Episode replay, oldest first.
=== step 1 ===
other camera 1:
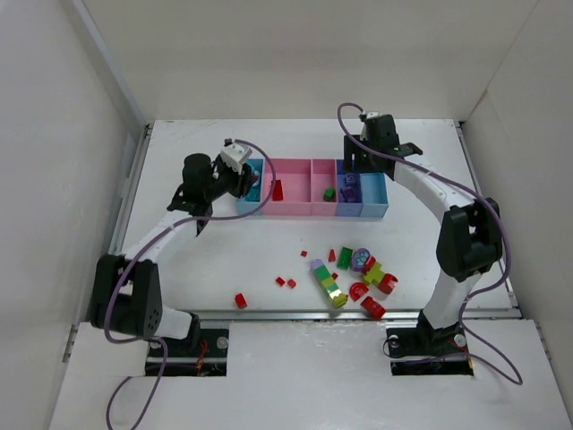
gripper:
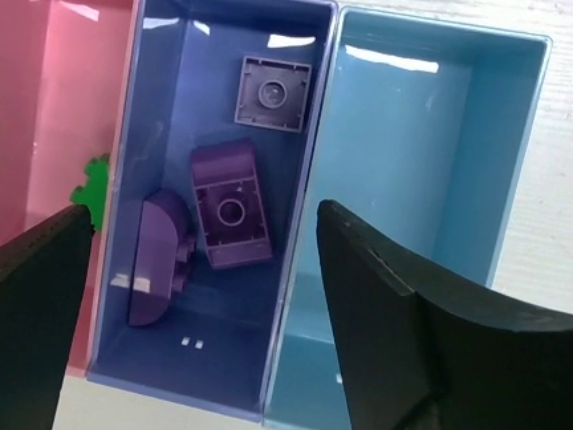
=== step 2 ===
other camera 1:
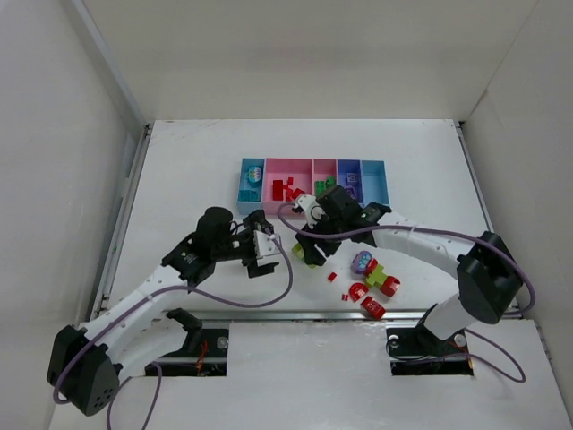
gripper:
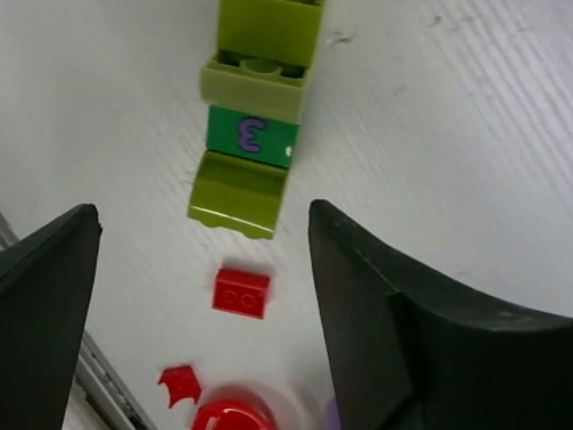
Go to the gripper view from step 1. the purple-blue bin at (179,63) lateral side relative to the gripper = left
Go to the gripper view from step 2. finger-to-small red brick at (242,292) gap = 3.9 in
